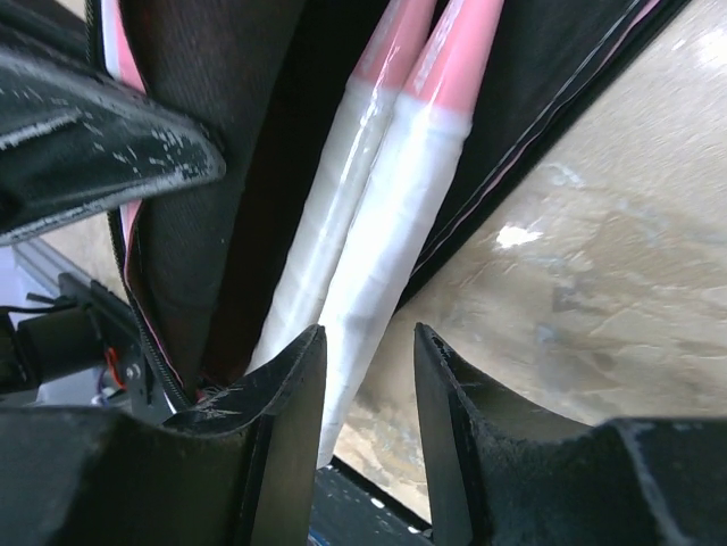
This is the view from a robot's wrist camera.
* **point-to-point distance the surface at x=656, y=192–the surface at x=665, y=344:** 48 mm.
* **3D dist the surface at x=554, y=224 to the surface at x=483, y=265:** 32 mm.
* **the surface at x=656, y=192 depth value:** 135 mm.
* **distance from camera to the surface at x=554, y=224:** 156 mm.
